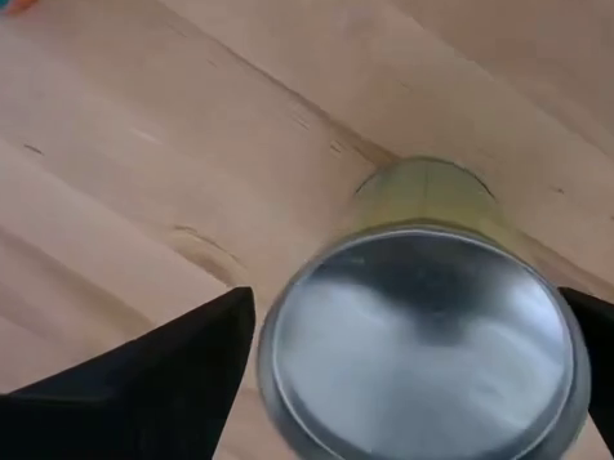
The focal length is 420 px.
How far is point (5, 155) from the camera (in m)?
0.19
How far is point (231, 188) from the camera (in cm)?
18.4
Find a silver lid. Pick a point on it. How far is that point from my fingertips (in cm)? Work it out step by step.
Where the fingertips would meet: at (410, 301), depth ≈ 10.9 cm
Silver lid: at (418, 354), depth ≈ 8.5 cm
Ahead = object depth − fingertip depth = 8.5 − 10.9 = -2.4 cm
Right of the fingertips ≈ -0.1 cm
Down from the fingertips ≈ 0.7 cm
Total distance = √(ahead² + right² + down²) = √((-2.4)² + (-0.1)² + 0.7²) = 2.5 cm
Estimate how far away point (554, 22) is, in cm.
15.0
